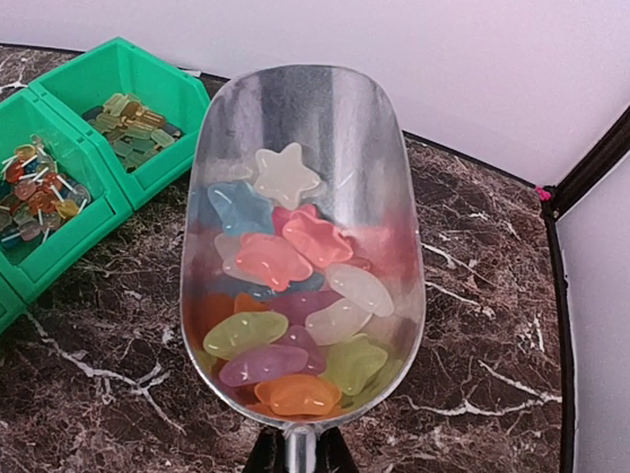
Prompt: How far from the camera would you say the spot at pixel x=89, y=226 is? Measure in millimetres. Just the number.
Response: 275

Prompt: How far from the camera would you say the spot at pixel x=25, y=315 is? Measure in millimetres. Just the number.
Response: 257

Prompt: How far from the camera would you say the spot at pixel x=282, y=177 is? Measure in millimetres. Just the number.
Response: 130

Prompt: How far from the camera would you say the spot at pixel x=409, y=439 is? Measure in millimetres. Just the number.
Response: 278

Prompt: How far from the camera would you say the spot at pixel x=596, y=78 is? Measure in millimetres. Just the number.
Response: 368

